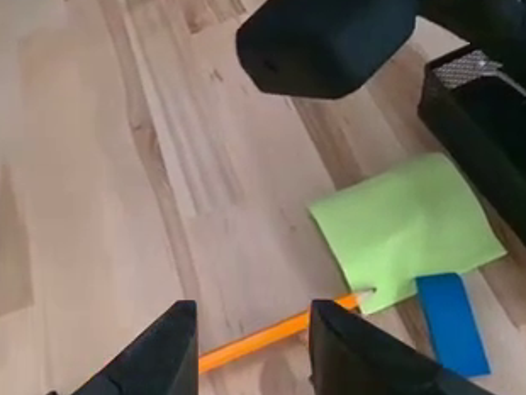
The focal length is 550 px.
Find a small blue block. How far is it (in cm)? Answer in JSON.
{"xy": [442, 292], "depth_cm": 25.6}
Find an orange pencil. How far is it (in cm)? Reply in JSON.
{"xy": [238, 350], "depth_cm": 25.9}
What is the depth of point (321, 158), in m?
0.318
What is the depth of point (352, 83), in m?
0.183
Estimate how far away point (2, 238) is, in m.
0.342
